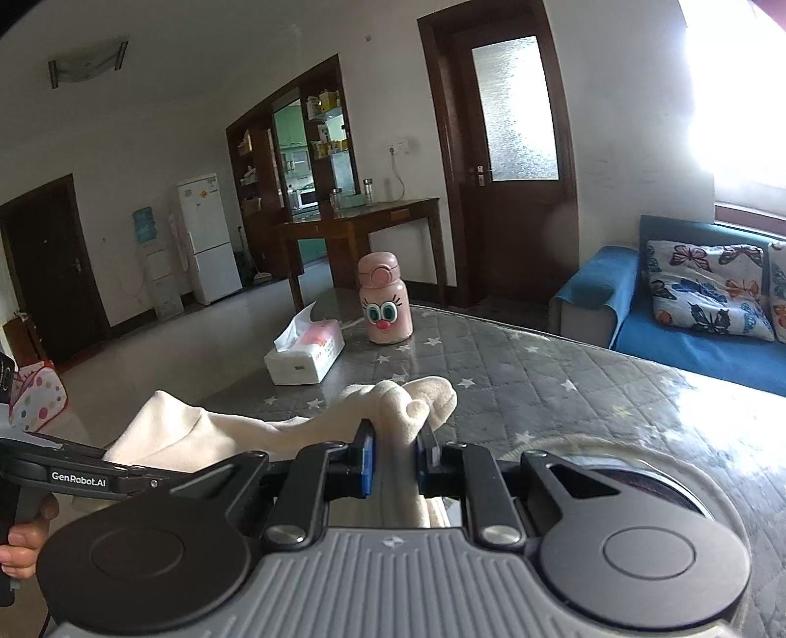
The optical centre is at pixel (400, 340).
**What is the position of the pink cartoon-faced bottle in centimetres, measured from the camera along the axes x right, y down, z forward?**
(-1.5, -8.0, 59.2)

